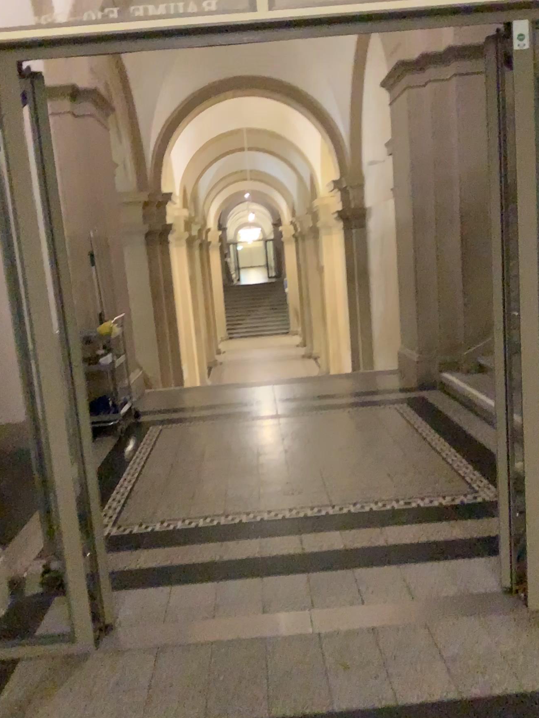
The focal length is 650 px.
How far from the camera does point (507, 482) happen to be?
2.58m

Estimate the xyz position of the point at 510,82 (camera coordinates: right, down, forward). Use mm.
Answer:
(824, -946, 2213)

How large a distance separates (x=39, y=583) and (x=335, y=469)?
1.93m

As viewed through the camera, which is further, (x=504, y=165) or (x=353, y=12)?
(x=504, y=165)

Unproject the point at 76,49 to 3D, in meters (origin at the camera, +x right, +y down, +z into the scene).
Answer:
(-0.63, -1.01, 2.10)

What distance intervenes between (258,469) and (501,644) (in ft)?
7.26

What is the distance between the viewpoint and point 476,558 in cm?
290

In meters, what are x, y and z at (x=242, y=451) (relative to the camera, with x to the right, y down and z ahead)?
(-0.19, 0.67, 4.71)

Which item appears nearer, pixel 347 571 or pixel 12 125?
pixel 12 125

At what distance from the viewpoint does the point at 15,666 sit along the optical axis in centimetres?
238

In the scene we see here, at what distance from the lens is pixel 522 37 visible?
7.11 ft

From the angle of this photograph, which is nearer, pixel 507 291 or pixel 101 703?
pixel 101 703

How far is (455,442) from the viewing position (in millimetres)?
4536

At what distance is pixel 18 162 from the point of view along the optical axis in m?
2.17

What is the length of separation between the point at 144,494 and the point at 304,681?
6.74ft

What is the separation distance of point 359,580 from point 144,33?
2281mm

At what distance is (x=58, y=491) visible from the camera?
2382mm

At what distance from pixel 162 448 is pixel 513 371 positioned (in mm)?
3098

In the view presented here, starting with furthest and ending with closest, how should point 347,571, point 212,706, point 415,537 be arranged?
point 415,537 → point 347,571 → point 212,706

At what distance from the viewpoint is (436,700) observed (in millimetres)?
2049

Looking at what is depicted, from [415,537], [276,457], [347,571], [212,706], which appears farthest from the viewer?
[276,457]

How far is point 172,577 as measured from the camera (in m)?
2.96

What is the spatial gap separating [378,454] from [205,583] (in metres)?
1.88
